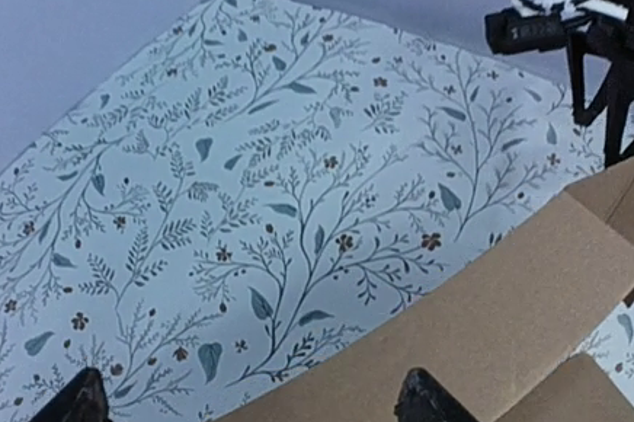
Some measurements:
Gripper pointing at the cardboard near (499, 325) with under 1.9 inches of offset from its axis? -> no
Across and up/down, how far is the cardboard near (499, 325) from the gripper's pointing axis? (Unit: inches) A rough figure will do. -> right by 4 inches / down by 2 inches
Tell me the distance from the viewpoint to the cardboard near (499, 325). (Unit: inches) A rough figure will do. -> approximately 7 inches
